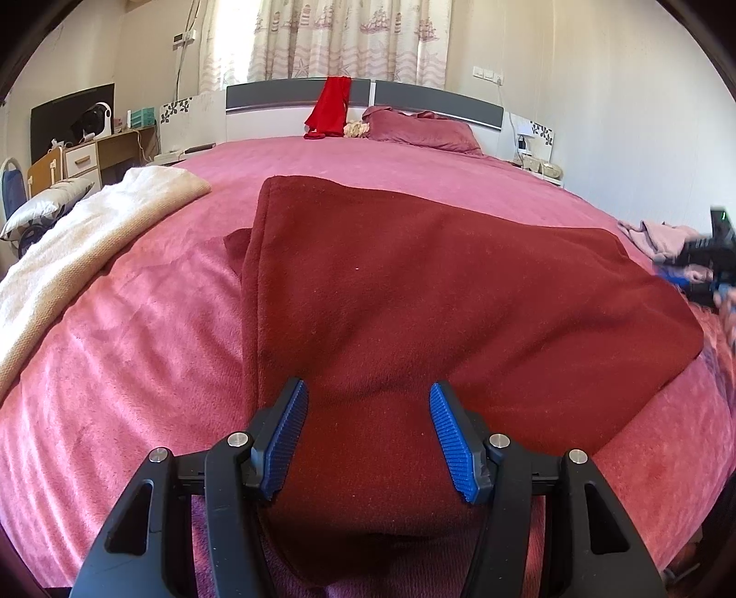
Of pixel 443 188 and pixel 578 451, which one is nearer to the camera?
pixel 578 451

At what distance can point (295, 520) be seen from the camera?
0.07 m

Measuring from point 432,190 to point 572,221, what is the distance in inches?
10.50

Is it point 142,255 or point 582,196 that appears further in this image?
point 582,196

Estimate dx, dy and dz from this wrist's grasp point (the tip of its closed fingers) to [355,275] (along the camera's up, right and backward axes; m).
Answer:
(0.053, -0.006, -0.012)

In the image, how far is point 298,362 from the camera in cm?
11.6

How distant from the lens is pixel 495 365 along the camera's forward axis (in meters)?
0.13

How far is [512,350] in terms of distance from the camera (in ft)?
0.42

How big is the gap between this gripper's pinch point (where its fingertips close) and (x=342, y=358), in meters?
0.02

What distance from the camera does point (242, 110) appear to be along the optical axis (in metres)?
1.34

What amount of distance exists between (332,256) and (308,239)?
0.02 m

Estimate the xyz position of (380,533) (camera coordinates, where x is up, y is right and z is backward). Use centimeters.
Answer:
(-7.6, 0.4, -7.5)

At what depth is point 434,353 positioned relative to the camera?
4.91 inches

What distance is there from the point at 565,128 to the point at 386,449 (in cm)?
239.0

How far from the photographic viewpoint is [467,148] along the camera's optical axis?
1349mm

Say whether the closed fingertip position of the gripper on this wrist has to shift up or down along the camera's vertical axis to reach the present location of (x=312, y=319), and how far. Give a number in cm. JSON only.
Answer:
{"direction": "up", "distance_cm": 3.1}

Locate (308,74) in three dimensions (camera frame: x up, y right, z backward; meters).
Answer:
(1.466, -0.365, -1.271)

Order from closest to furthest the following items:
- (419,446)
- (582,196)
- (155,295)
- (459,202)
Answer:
(419,446), (155,295), (459,202), (582,196)

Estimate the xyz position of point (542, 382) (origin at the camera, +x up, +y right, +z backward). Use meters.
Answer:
(-0.036, 0.089, -0.121)

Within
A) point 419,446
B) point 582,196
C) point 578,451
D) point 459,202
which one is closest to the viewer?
point 578,451

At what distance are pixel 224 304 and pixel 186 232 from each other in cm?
12.7

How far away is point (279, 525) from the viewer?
0.237ft

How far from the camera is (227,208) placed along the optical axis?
262 millimetres

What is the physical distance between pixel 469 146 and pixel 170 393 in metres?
1.73

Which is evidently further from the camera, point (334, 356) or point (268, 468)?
point (334, 356)

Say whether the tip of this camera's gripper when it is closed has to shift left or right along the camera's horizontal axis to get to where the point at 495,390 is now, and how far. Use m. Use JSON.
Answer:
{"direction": "right", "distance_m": 0.060}

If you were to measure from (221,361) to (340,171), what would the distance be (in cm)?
40.8
